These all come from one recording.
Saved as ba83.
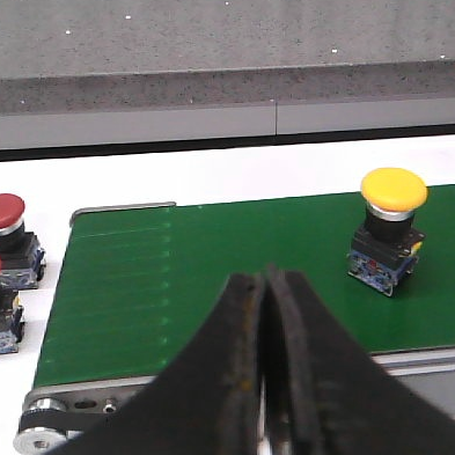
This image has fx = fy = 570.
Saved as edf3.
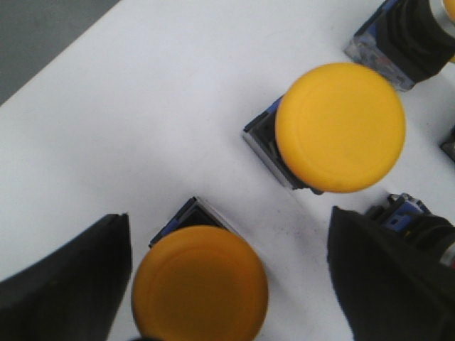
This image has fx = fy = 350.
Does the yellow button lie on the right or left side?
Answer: Right.
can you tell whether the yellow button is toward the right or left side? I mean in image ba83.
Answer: Right.
